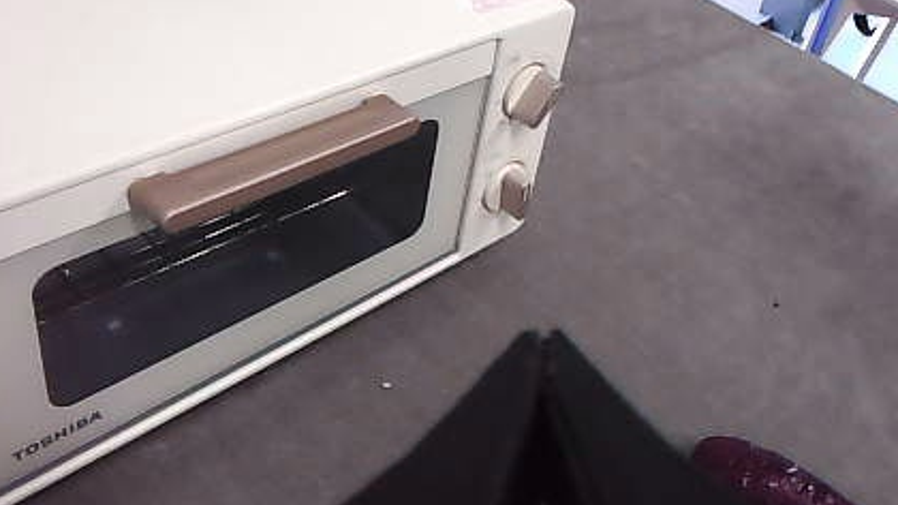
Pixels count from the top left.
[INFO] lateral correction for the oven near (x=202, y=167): left
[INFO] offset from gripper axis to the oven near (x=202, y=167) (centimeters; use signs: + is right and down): (-14.5, 7.4)
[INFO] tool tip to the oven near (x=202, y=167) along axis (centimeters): 28.3
